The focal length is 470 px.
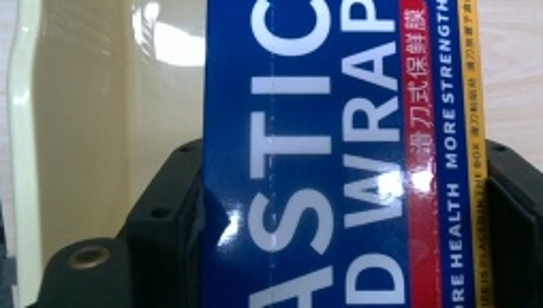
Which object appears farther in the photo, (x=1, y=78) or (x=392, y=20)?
(x=1, y=78)

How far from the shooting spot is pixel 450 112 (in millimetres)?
86

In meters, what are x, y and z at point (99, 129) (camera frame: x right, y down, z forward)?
(-0.102, -0.015, 0.280)

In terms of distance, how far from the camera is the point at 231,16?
89 mm

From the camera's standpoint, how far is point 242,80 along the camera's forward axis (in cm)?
8.7

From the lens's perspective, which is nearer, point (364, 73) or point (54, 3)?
point (364, 73)

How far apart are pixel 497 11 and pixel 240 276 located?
0.376 meters

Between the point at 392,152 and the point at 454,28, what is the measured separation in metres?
0.028

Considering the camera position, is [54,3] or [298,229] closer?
[298,229]

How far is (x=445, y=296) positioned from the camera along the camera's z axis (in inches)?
3.21

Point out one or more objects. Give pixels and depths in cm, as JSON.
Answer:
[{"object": "tub wall", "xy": [26, 86], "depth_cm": 19.3}, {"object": "plastic wrap box", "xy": [336, 182], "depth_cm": 8.4}]

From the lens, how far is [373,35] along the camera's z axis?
8.8cm

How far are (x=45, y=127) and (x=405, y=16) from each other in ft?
0.563

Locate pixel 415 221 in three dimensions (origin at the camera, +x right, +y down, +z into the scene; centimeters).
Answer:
(2.6, 1.2, 8.3)

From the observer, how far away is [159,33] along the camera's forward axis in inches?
13.47

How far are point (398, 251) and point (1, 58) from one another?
0.337 m

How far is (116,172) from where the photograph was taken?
31.4cm

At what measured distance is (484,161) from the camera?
0.085m
